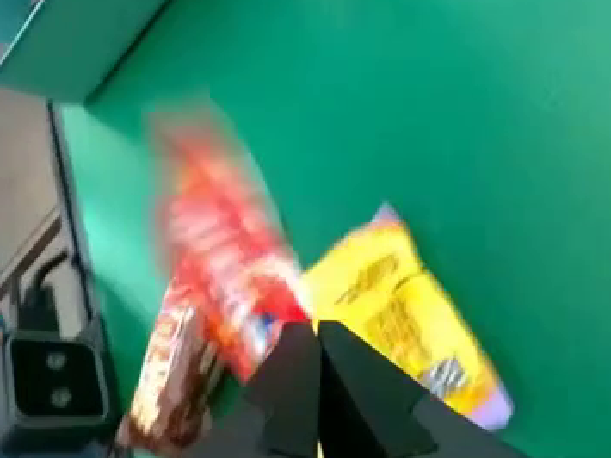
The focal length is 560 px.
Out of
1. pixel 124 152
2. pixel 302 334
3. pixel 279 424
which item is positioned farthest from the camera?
pixel 124 152

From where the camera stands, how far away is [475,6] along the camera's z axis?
0.620 feet

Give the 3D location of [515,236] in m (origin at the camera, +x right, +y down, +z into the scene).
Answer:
(0.058, 0.002, 0.161)

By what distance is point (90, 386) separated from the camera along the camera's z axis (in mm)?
240

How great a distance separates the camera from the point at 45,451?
0.728 ft

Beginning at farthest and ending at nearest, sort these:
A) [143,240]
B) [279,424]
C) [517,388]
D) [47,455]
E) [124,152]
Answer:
[124,152]
[143,240]
[47,455]
[517,388]
[279,424]

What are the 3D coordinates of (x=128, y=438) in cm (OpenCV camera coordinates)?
(-6.7, 7.8, 20.1)

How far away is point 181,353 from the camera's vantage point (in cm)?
19.3

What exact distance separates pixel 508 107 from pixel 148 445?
16.3 centimetres

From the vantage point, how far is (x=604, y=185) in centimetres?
15.1

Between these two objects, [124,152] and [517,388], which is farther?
[124,152]

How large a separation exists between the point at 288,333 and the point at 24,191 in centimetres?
237.8

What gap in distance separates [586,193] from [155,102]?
0.717 feet

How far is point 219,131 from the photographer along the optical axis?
0.26 metres

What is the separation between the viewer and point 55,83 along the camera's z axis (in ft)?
1.03

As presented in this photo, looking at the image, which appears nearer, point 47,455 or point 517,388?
point 517,388

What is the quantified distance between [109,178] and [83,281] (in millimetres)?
59

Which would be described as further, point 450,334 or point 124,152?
point 124,152

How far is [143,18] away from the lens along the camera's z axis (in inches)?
12.14

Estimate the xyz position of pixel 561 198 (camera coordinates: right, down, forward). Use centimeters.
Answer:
(6.9, -0.8, 15.6)

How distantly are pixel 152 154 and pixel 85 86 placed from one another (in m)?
0.08

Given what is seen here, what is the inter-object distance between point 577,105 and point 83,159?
0.887ft

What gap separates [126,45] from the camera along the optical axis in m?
0.32
